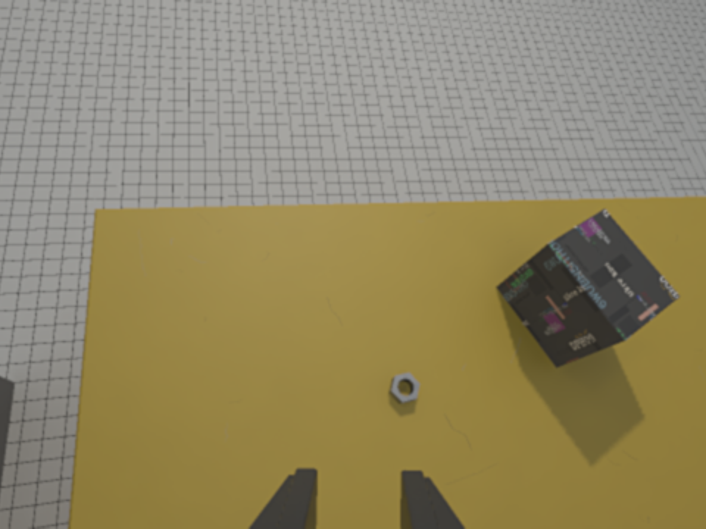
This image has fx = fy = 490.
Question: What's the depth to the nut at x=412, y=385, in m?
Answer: Roughly 0.360 m from the viewpoint.

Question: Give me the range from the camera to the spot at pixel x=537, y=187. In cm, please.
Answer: I'd estimate 125.2 cm.

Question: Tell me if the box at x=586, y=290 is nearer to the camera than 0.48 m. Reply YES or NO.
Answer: YES.

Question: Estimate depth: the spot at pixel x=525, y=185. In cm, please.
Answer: Looks like 124.7 cm.

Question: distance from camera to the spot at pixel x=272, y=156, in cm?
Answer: It's 114.9 cm away.

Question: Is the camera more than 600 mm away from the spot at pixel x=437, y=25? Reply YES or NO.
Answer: YES.

